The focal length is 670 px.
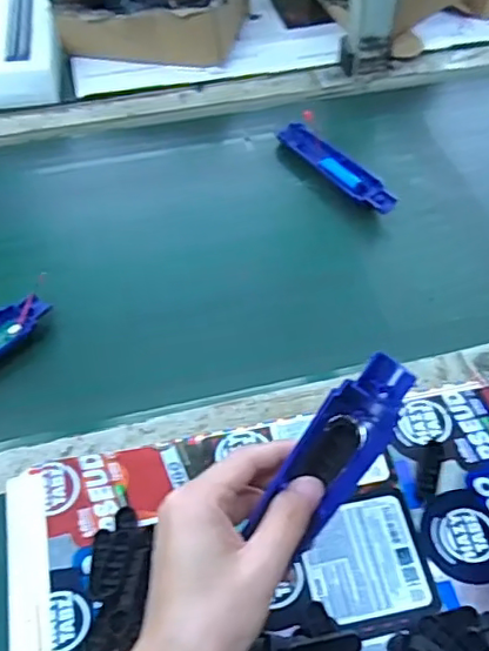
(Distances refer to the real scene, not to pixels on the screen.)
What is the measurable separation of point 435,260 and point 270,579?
1.409 feet

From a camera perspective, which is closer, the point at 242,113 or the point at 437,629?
the point at 437,629

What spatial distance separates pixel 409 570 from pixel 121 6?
75.0 centimetres

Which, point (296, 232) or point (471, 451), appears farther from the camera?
point (296, 232)

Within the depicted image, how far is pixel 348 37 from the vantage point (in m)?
0.828

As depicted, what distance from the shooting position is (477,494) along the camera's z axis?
1.585 ft

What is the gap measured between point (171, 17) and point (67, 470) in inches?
22.13

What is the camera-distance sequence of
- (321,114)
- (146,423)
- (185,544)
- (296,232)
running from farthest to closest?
(321,114)
(296,232)
(146,423)
(185,544)

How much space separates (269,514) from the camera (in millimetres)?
337

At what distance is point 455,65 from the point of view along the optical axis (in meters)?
0.873

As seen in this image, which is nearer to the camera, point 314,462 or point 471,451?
point 314,462

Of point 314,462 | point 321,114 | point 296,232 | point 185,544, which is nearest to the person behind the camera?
point 185,544

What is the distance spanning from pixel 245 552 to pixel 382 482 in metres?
0.201

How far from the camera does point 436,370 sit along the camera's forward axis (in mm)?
567

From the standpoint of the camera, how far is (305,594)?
1.444 feet

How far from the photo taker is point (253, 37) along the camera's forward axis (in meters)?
0.898

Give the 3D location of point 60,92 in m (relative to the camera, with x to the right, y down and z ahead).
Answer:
(-0.214, -0.270, 0.824)

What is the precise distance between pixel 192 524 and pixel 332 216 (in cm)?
45.9

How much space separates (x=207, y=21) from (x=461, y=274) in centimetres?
42.5

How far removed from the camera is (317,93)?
2.741 feet

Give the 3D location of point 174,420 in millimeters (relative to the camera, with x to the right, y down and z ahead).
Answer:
(-56, 78, 542)

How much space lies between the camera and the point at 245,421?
0.537 m

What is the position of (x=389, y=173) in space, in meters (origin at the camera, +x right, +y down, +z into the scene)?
(0.162, -0.166, 0.751)
